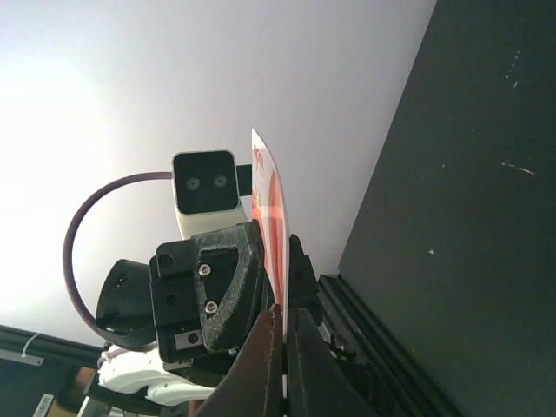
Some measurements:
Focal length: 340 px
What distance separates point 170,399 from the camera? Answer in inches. About 18.6 in
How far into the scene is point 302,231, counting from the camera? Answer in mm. About 717 mm
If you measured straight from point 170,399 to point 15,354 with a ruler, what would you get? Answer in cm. About 45.9 cm
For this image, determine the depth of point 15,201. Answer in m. About 0.638 m
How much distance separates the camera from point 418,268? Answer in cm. About 42.1 cm
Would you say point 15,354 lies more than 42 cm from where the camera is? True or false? True
